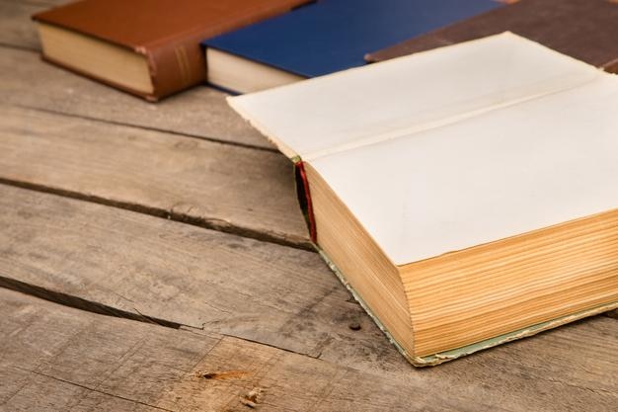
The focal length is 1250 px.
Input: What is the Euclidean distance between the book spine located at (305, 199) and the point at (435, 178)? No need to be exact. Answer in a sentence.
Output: distance from the book spine located at (305, 199) to the point at (435, 178) is roughly 96 millimeters
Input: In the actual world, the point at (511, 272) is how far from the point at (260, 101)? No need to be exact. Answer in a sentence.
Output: The distance of the point at (511, 272) from the point at (260, 101) is about 215 millimeters.
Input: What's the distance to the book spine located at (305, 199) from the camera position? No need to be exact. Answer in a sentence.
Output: The estimated depth of the book spine located at (305, 199) from the camera is 721 millimeters.
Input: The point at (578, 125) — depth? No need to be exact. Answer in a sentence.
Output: The estimated depth of the point at (578, 125) from the camera is 686 millimeters.
